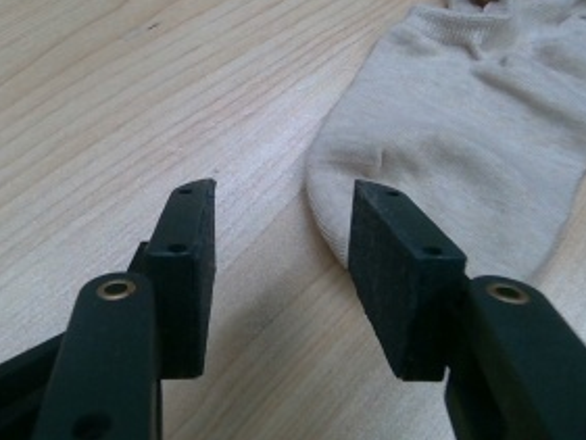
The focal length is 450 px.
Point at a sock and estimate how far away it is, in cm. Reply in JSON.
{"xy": [468, 124], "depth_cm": 16.4}
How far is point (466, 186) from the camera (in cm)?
15.0
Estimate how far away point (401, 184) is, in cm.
14.9
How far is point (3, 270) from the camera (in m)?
0.14
